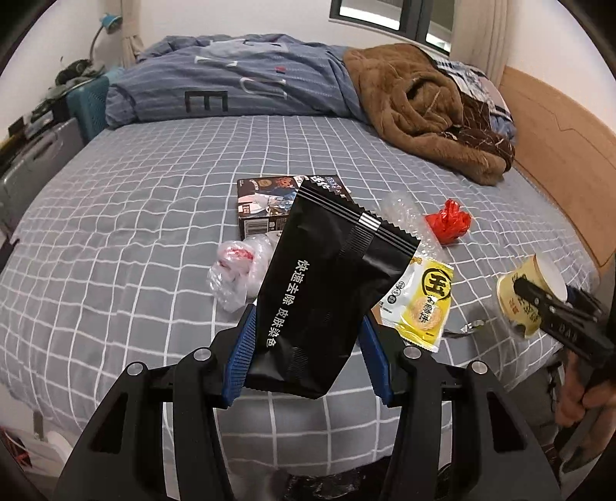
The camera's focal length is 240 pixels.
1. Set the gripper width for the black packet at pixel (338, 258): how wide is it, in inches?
approximately 2.0 inches
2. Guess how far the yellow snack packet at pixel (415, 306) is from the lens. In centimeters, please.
approximately 23.1 centimeters
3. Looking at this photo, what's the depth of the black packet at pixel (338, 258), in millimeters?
approximately 103 millimeters
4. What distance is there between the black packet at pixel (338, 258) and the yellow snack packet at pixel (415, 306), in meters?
approximately 0.174 meters
